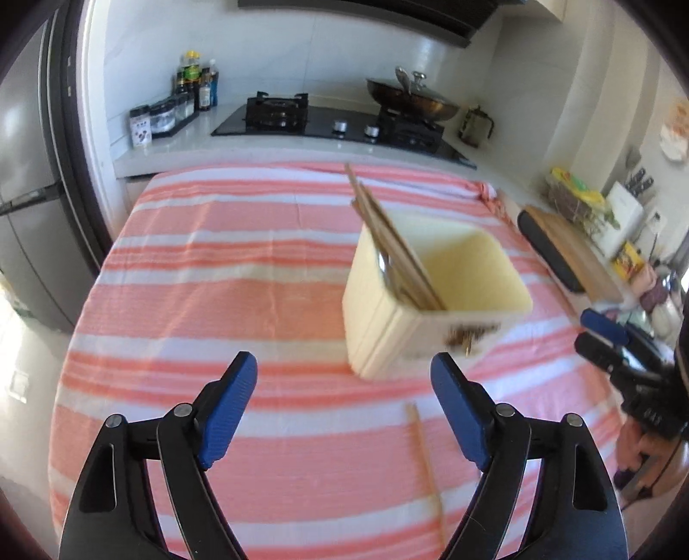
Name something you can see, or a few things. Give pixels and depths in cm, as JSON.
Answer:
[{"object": "pink striped cloth", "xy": [215, 267], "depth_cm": 32.1}, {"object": "cream utensil holder", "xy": [473, 280], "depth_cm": 27.8}, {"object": "loose chopstick", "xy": [426, 460], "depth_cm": 20.9}]

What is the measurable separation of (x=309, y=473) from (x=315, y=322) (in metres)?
0.163

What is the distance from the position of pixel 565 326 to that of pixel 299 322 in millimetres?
465

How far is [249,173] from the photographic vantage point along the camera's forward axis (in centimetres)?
47.4

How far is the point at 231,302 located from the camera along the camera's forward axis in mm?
291

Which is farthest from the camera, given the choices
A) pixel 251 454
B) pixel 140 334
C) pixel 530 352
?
pixel 530 352

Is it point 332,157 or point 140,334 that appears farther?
point 332,157

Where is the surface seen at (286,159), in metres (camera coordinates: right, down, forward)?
(-0.116, -0.262, 0.504)

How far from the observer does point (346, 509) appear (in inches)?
6.71

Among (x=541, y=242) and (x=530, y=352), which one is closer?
(x=530, y=352)

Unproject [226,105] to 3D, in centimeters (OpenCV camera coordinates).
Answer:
(-43.8, -68.0, 76.9)

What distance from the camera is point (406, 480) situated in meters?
0.195

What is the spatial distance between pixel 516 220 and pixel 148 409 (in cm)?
78.0

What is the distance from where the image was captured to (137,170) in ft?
1.454

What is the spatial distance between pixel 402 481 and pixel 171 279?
0.352m

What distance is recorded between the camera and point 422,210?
0.513 meters

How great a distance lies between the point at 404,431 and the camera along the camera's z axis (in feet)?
0.752

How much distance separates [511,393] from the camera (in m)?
0.270
